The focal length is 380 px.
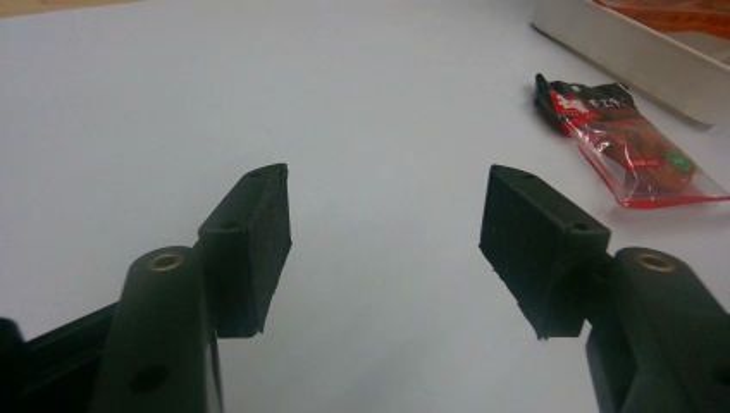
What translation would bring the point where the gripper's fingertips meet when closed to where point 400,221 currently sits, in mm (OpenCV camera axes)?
(16, 13, 110)

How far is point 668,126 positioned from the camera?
1.120 feet

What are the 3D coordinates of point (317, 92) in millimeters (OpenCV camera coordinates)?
(-35, -86, 278)

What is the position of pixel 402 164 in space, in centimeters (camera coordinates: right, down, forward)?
(2.4, -2.8, 24.7)

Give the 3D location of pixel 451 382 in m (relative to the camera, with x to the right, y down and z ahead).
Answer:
(0.039, 0.079, 0.167)

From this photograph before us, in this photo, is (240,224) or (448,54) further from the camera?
(448,54)

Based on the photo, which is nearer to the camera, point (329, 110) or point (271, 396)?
point (271, 396)

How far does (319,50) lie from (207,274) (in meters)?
0.278

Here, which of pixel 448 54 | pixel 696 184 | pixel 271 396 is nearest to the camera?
pixel 271 396

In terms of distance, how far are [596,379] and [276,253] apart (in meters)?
0.074

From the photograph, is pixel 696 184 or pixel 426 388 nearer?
pixel 426 388

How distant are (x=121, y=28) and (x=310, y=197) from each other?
21.3 cm

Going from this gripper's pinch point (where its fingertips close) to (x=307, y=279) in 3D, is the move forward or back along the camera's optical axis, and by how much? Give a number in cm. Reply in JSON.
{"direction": "forward", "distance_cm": 7.7}

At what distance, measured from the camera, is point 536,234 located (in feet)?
0.276

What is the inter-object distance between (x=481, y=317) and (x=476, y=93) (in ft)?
0.658

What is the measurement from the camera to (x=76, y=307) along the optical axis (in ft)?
0.515

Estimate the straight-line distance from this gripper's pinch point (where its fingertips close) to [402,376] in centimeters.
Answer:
9.8

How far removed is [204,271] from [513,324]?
6.51 inches

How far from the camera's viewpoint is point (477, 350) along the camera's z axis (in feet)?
0.584

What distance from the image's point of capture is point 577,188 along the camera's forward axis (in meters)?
0.264

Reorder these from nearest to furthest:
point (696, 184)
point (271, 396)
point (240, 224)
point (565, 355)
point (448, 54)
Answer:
point (240, 224), point (271, 396), point (565, 355), point (696, 184), point (448, 54)

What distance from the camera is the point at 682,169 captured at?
10.41 inches

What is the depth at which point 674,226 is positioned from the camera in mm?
258

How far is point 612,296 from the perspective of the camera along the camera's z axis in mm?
69

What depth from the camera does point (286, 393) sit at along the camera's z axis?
152mm

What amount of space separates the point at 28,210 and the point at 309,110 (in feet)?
0.540

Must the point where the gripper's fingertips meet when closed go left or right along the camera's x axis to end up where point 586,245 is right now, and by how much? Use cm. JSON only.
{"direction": "right", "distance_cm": 4.0}
